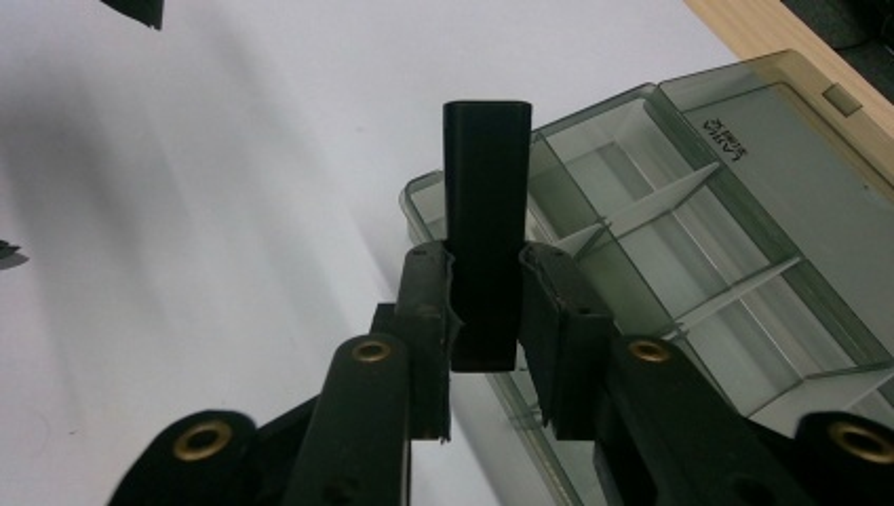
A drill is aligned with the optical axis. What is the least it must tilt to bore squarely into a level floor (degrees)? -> 23
